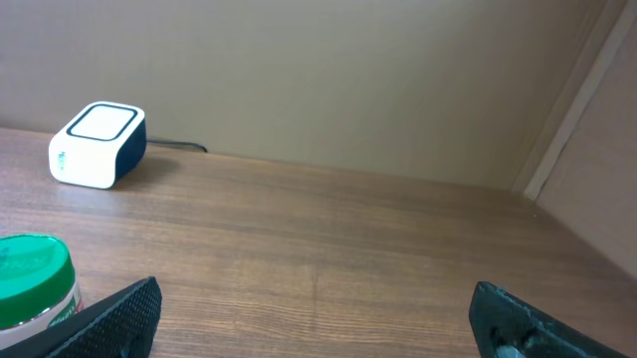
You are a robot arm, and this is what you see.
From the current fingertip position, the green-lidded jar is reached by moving 175mm to the left, 84mm down and 80mm forward.
